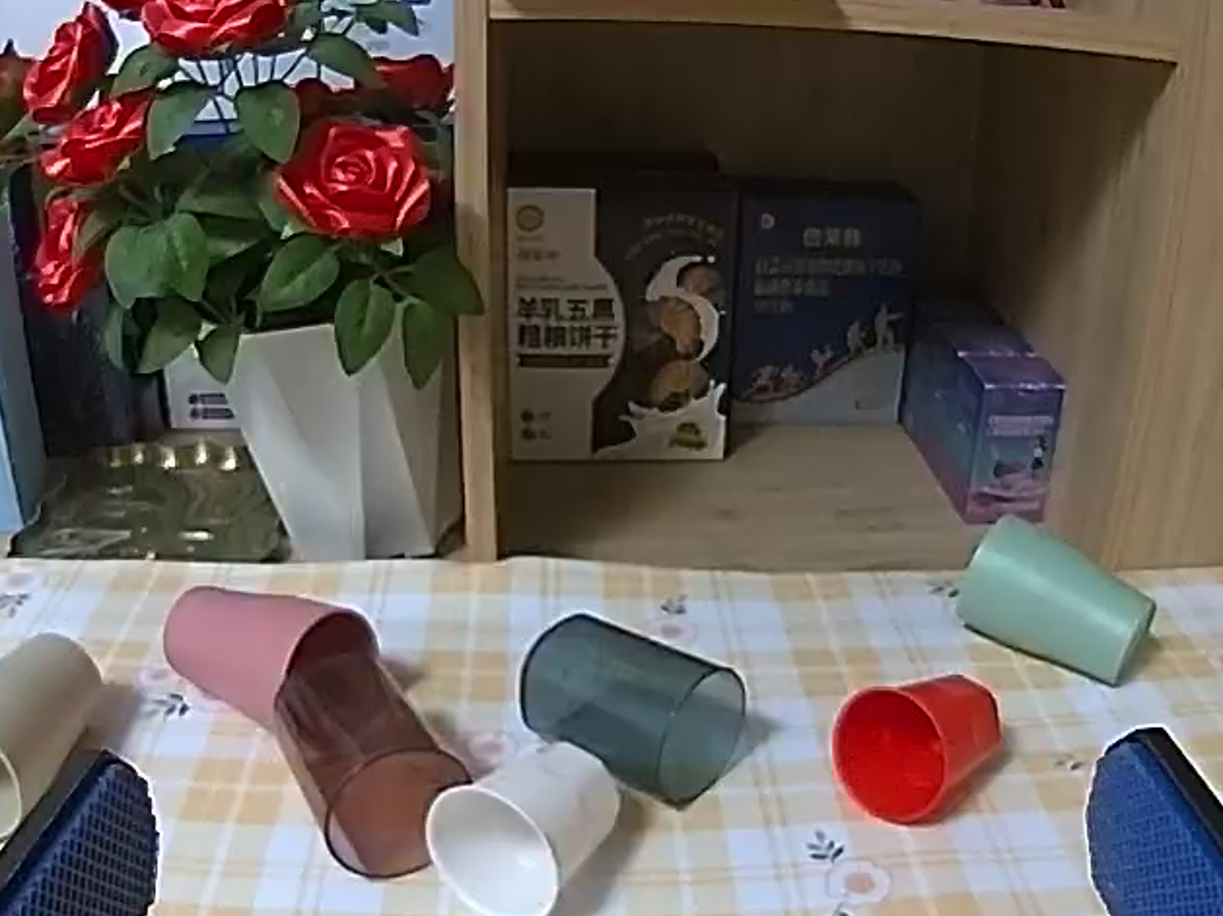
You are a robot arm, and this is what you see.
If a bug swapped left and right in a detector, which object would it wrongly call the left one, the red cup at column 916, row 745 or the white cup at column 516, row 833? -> The red cup
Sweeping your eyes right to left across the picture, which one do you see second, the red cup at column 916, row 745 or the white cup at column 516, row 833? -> The white cup
